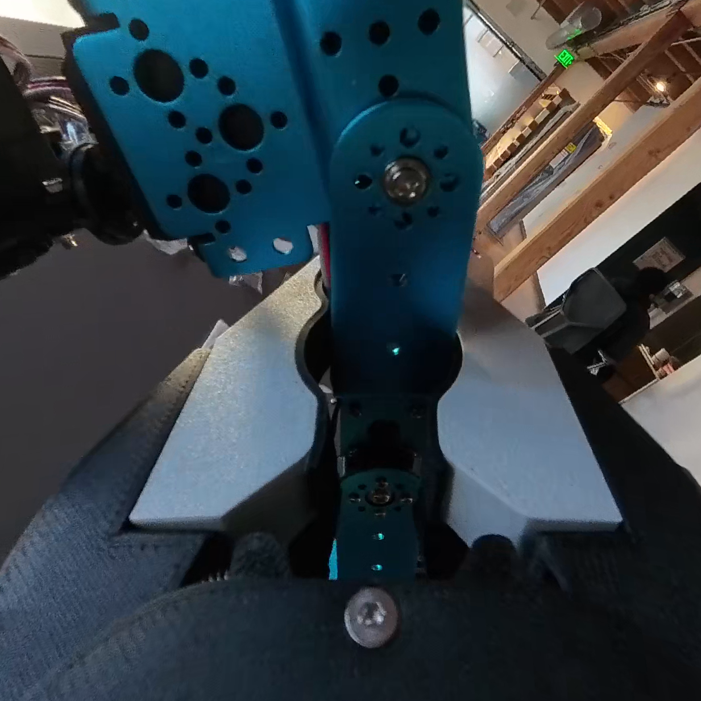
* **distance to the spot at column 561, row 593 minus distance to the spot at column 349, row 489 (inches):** -2.4
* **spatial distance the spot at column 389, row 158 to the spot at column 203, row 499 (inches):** 2.3
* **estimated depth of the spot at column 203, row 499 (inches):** 2.8
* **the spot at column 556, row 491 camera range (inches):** 2.7
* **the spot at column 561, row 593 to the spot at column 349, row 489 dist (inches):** 2.6
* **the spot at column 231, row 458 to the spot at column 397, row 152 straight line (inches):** 2.2
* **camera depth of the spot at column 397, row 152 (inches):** 2.8
